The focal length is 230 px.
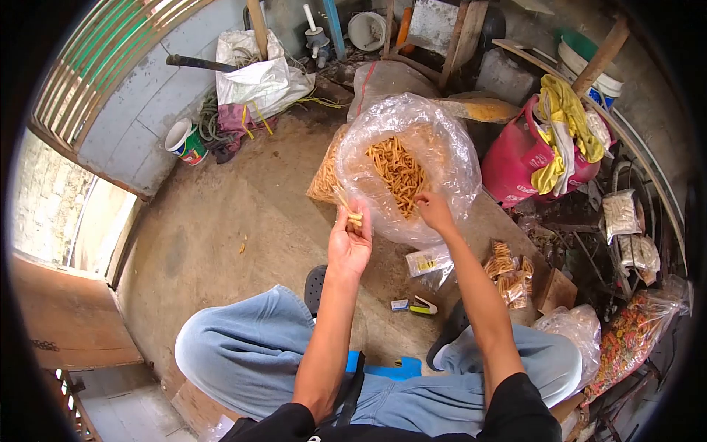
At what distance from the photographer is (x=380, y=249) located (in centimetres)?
72.8

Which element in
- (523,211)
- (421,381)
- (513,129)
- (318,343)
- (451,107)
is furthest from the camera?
(523,211)

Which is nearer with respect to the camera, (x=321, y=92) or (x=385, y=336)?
(x=385, y=336)

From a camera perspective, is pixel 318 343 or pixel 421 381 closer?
pixel 318 343

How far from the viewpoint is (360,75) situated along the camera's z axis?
0.708 metres

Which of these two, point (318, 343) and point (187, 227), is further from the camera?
point (187, 227)

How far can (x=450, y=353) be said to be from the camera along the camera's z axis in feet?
1.664

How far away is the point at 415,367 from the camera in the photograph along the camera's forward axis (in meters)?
0.597

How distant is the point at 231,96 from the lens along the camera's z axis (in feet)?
2.356

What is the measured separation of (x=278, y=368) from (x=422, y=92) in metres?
0.909

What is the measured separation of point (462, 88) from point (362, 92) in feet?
1.811

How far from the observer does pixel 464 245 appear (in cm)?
41.1

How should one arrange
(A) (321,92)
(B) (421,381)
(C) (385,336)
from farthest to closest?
1. (A) (321,92)
2. (C) (385,336)
3. (B) (421,381)

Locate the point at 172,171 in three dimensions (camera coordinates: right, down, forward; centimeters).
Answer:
(-99.6, -31.4, 89.1)

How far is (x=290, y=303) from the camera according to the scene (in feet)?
1.625

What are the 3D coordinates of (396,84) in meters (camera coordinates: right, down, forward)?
(0.145, -0.532, 0.696)

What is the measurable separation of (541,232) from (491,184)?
1.115 feet

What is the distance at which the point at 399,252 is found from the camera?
728 millimetres

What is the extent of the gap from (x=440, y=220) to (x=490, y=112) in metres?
0.403

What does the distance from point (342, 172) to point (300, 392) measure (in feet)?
1.524

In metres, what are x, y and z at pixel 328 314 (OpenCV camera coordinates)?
(-0.046, 0.137, 0.343)

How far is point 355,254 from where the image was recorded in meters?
0.374

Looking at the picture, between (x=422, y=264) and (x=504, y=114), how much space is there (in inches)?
21.71
